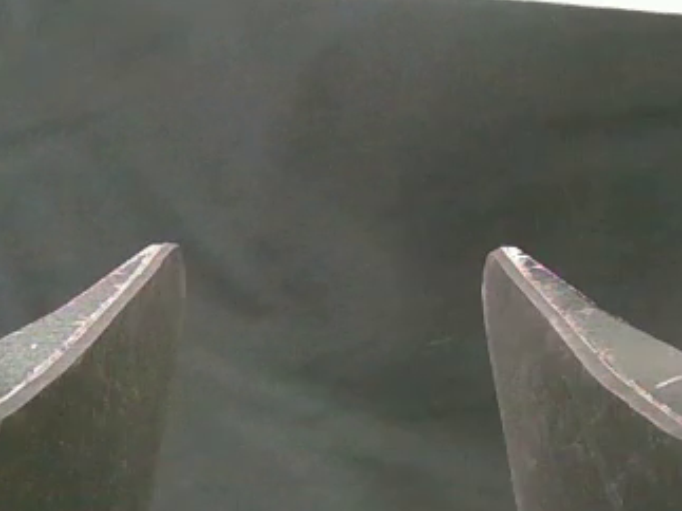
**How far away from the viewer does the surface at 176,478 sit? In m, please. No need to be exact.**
0.27

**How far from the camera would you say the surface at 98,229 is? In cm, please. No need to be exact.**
29

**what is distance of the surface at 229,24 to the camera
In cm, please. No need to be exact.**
27

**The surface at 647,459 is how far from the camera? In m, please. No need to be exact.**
0.07

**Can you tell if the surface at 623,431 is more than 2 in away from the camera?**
Yes

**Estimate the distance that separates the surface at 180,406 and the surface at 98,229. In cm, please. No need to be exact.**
7

